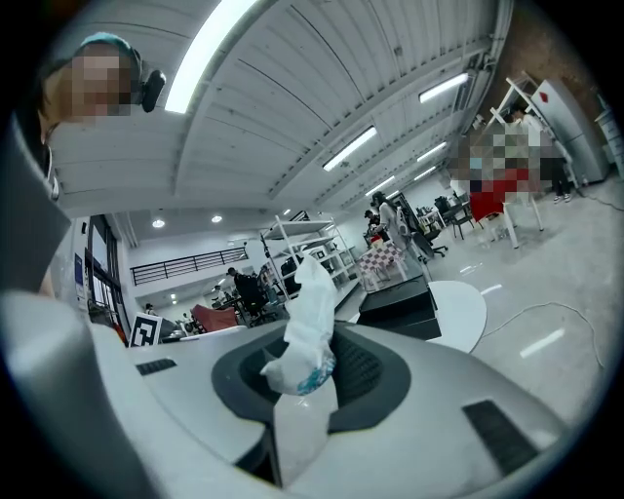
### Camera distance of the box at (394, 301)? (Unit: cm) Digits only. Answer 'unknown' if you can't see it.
44

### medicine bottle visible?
No

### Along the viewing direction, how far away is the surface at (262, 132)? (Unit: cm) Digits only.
183

